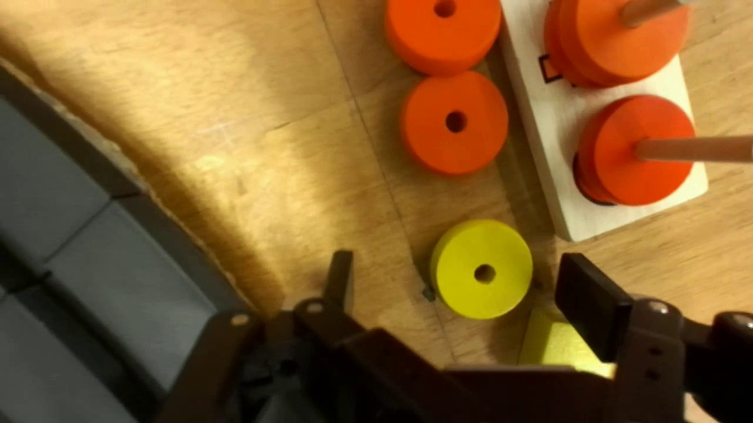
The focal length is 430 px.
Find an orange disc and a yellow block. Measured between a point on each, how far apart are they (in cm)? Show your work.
Orange disc: pixel (453, 118), depth ≈ 15.2 cm
Yellow block: pixel (482, 262), depth ≈ 15.2 cm
Difference across the image ≈ 5.2 cm
Depth difference = 15.2 − 15.2 = 0.0 cm
Total distance = √(difference across the image² + depth difference²) = √(5.2² + 0.0²) = 5.2 cm
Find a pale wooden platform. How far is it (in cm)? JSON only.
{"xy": [244, 91], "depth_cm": 15.1}
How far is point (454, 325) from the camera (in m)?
0.168
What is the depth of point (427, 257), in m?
0.164
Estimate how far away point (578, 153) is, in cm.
14.7
